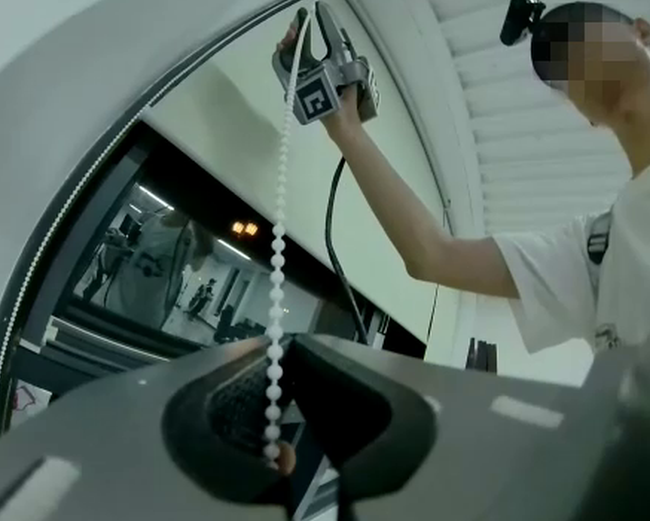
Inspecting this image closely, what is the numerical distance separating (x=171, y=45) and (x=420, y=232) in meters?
0.473

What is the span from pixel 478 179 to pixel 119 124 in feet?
6.818

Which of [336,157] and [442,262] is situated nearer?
[442,262]

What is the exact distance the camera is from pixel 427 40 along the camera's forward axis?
2.337 ft

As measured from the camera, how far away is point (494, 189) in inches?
66.44

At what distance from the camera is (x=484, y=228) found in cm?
214.4

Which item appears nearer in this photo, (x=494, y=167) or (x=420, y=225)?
(x=420, y=225)

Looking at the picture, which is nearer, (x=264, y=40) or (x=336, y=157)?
(x=264, y=40)

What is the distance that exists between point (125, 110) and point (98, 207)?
0.437 feet

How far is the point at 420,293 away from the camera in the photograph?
107.6 centimetres

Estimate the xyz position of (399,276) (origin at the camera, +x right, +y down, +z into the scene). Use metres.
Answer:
(0.276, 0.061, 0.836)

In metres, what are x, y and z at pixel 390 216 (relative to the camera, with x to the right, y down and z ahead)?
(0.097, -0.063, 0.324)

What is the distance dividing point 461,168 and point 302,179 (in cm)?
142.7

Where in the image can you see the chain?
(281, 221)

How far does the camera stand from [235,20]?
0.877ft

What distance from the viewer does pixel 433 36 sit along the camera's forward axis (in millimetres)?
704

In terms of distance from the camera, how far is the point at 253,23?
29.7cm

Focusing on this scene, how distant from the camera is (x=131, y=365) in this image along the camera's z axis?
0.243 m
